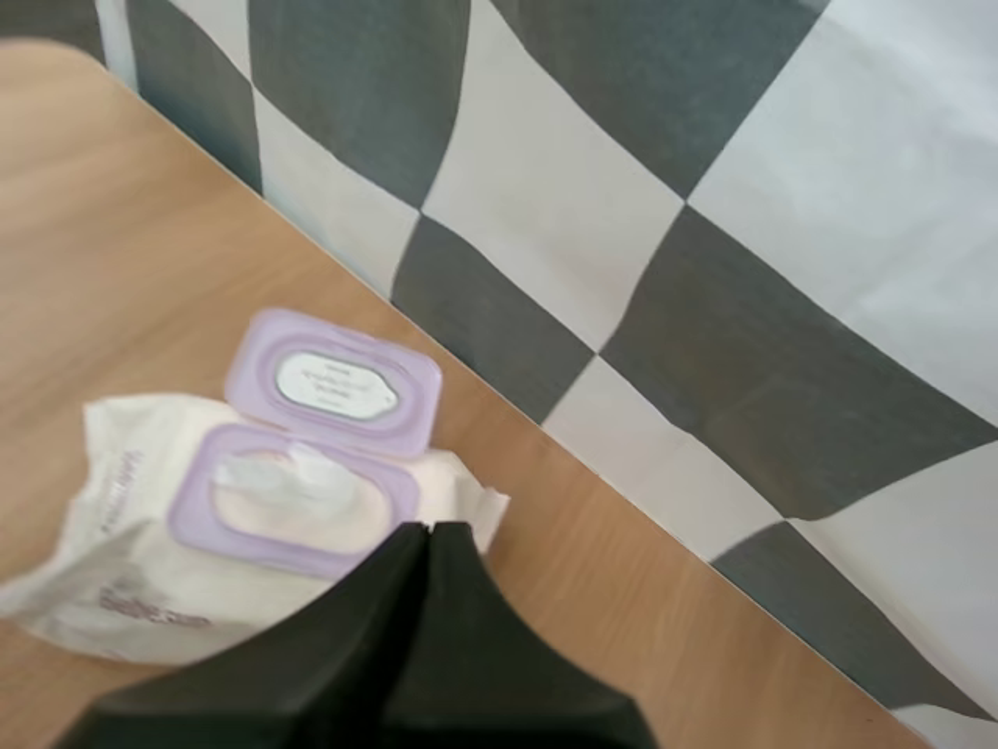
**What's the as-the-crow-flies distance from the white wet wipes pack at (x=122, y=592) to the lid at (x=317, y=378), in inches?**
Around 5.4 inches

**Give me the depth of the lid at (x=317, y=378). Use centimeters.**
Around 34.0 centimeters

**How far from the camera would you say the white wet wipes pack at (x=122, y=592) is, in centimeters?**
Around 25.7 centimeters

